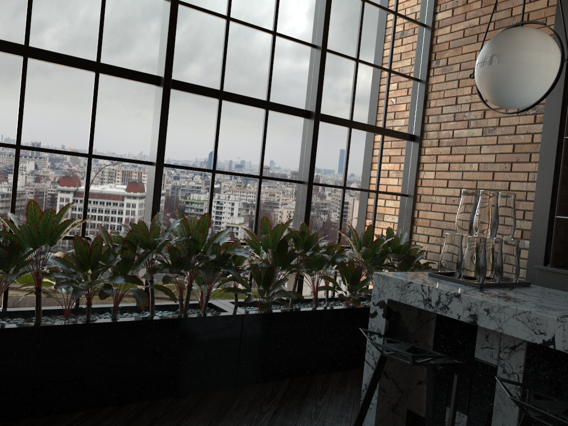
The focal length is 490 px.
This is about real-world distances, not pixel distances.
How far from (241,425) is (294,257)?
111 cm

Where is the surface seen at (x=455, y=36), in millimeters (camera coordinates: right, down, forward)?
(1499, -1543, 4309)

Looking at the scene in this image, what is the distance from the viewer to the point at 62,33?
9.40ft

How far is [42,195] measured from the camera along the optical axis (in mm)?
2875

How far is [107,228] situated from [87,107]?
746 mm

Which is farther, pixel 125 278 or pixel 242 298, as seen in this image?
pixel 242 298

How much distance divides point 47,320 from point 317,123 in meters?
2.33

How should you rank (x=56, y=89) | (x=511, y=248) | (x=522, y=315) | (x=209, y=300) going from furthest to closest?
(x=209, y=300), (x=56, y=89), (x=511, y=248), (x=522, y=315)

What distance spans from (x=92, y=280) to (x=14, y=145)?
94 cm

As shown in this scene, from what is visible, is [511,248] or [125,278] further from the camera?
[125,278]

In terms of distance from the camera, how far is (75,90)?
2.93 metres

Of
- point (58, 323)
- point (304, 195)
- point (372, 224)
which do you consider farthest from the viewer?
point (372, 224)

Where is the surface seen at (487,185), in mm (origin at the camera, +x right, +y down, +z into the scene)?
(1638, -221, 3953)

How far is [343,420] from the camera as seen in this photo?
273 centimetres

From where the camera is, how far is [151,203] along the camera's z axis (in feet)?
10.4

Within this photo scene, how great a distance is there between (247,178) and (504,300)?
2204 millimetres

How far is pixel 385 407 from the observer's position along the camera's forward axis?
7.26ft

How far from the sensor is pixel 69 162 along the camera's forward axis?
294cm

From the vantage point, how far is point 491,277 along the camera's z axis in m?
2.18

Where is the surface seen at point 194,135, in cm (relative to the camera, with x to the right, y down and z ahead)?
(-61, -53, 337)

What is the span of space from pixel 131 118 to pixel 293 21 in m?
1.48

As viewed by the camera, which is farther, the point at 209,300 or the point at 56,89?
the point at 209,300

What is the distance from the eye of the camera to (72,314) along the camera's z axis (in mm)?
2741
